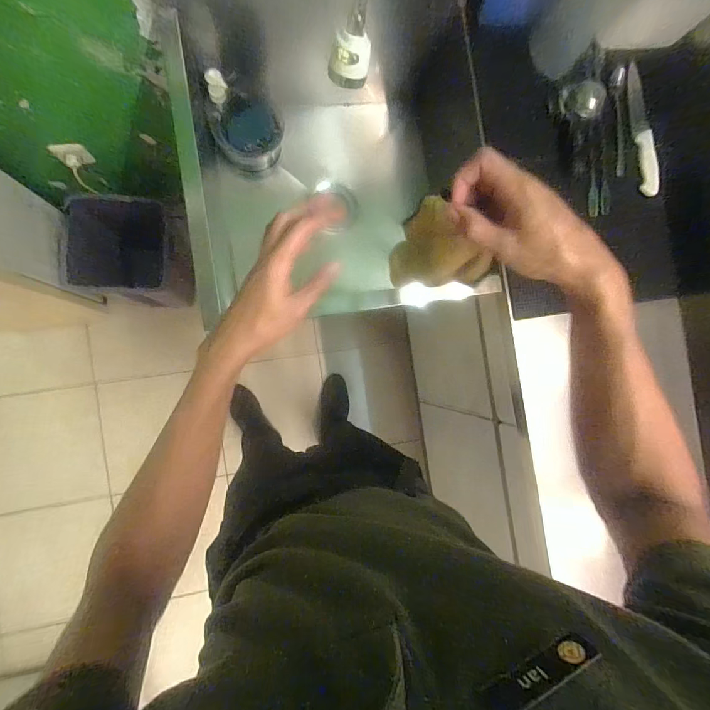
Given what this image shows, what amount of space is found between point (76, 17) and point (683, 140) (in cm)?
117.9

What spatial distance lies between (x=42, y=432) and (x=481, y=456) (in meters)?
1.548

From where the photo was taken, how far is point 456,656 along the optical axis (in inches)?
8.11

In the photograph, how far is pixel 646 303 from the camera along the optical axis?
77.0cm

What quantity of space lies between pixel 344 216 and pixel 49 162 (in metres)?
0.821

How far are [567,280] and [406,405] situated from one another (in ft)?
4.291

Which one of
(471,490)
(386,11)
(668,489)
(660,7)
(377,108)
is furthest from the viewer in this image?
(471,490)

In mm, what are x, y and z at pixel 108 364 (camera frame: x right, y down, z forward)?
(-920, 34, 1448)

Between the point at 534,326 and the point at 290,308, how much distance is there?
0.485 m

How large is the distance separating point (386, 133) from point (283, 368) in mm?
880

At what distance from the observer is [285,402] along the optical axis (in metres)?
1.529

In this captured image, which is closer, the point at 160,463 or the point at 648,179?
the point at 160,463

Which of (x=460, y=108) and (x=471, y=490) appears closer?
(x=460, y=108)

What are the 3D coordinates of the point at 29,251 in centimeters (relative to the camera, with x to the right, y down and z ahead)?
(-90.2, -28.8, 107.5)

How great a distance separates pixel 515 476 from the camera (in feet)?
2.765

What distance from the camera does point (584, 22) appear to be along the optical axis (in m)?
0.708

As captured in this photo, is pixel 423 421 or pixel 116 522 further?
pixel 423 421

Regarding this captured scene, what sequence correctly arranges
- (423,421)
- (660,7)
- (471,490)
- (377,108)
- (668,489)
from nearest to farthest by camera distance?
(668,489)
(660,7)
(377,108)
(471,490)
(423,421)

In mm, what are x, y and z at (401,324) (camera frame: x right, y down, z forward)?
(188, -122, 1560)

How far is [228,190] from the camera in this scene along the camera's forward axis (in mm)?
906

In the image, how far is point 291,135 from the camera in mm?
1052

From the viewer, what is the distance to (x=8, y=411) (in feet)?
4.535

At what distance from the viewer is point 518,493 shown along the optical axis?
0.836 m
